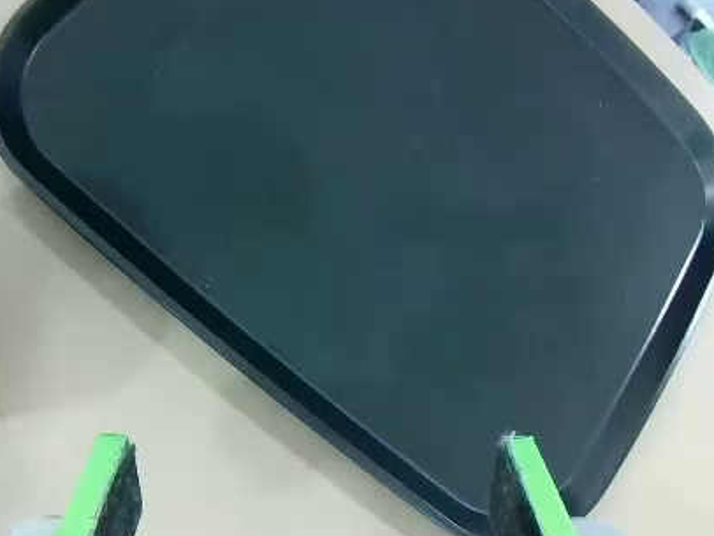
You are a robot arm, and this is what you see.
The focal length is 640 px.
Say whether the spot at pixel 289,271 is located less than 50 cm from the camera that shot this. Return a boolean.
true
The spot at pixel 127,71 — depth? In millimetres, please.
Roughly 259 mm.
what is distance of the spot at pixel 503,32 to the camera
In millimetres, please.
The spot at pixel 503,32 sits about 312 mm away.
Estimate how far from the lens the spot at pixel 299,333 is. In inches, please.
I'd say 10.4 in.
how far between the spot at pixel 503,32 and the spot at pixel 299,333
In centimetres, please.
Close to 18.7 cm.
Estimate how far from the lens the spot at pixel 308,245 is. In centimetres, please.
It's 27.0 cm away.
